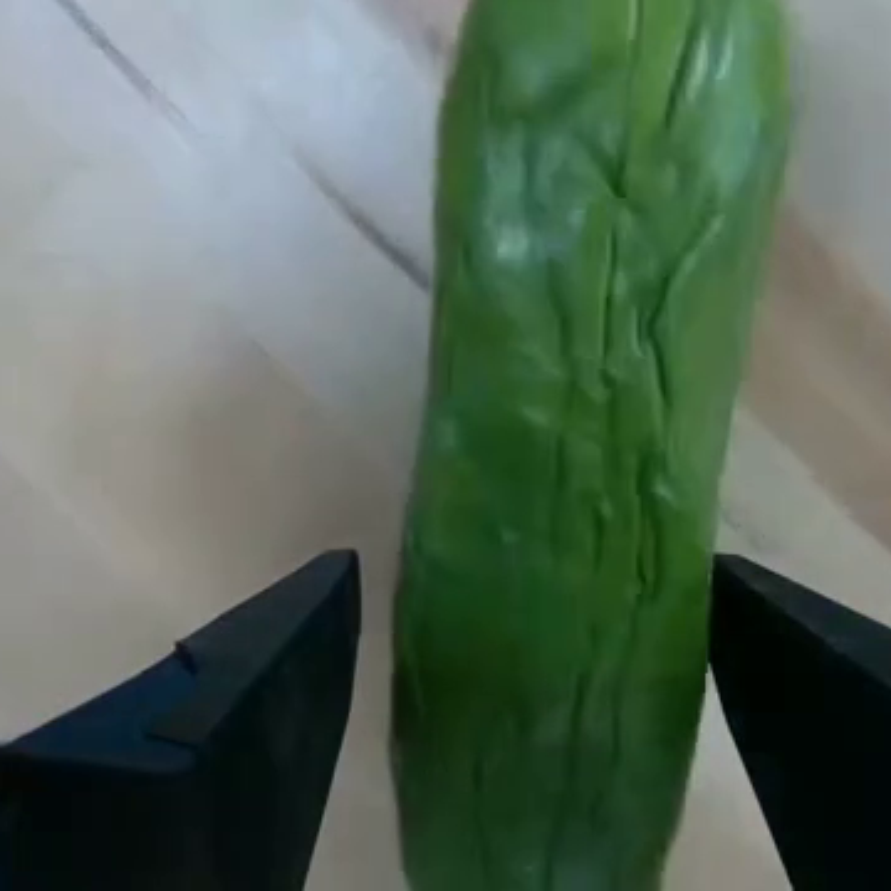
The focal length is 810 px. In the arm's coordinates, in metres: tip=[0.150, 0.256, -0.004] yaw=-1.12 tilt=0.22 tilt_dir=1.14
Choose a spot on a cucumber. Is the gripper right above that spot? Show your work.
Cucumber: at (592, 446)
Where the gripper would land: (547, 593)
Gap right in the picture ≈ 0.006 m
Gap up in the picture ≈ 0.024 m
Picture right, in the arm's axes = (cos(yaw), sin(yaw)) = (cos(-1.12), sin(-1.12)) = (0.436, -0.900)
Picture up, in the arm's axes = (-sin(yaw), cos(yaw)) = (0.900, 0.436)
Move = gap right × picture right + gap up × picture up = 0.006 × (0.436, -0.900) + 0.024 × (0.900, 0.436) = (0.024, 0.005) m
Goal = tip + move = (0.150, 0.256) + (0.024, 0.005) = (0.174, 0.261) m
Length of the move = √(0.024² + 0.005²) = 0.025 m
Lined up (within 0.02 m)? 0.025 ≥ 0.02, so no
